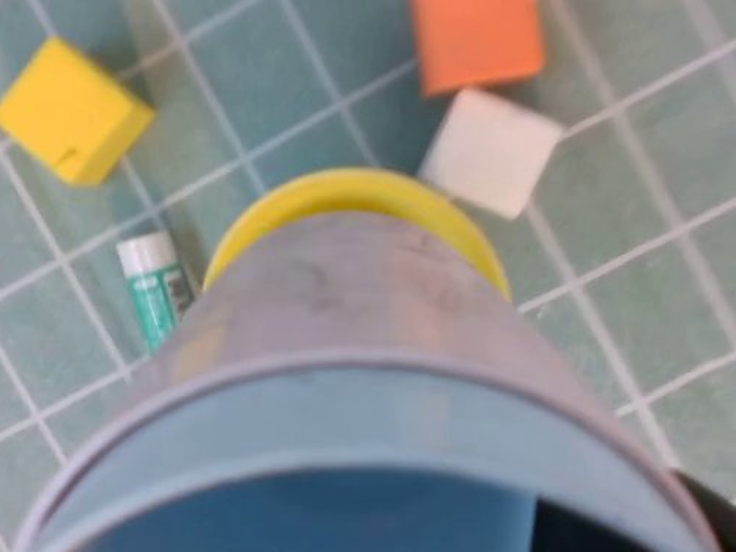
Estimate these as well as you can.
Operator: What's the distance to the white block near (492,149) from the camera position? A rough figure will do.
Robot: 0.28m
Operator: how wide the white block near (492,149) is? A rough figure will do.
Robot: 0.03m
